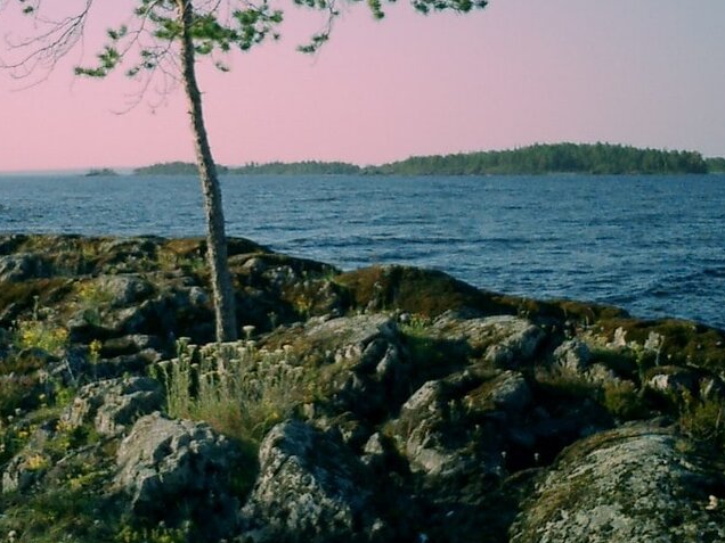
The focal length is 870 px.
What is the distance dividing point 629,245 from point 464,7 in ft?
150

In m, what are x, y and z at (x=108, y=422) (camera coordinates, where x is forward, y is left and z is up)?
(10.23, 3.00, -1.78)

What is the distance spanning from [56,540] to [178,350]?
5.40 meters

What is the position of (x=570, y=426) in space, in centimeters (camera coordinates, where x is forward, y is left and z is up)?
(1018, -232, -172)

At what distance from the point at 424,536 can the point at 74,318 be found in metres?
9.95

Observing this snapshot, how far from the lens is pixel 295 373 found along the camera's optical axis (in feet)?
38.2

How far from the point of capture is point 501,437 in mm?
9622

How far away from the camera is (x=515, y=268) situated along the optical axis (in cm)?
4475

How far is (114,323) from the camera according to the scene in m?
15.6

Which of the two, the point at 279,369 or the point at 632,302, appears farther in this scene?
the point at 632,302

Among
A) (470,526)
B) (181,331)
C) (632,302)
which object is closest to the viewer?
(470,526)

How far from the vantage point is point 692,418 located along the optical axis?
10.4 metres

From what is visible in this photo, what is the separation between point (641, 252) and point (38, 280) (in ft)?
133

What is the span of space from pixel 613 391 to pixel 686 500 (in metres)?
4.27

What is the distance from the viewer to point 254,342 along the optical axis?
1390cm

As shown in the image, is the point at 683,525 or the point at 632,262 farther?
the point at 632,262

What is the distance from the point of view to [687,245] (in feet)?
187

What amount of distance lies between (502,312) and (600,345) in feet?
11.9

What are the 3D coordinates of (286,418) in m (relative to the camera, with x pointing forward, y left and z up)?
(10.37, 0.91, -1.72)

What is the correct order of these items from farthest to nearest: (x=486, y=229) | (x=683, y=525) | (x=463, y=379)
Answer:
(x=486, y=229) > (x=463, y=379) > (x=683, y=525)

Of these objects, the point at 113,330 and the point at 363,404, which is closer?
the point at 363,404

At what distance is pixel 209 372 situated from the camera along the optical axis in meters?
11.4

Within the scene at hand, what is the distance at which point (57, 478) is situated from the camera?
8953 mm
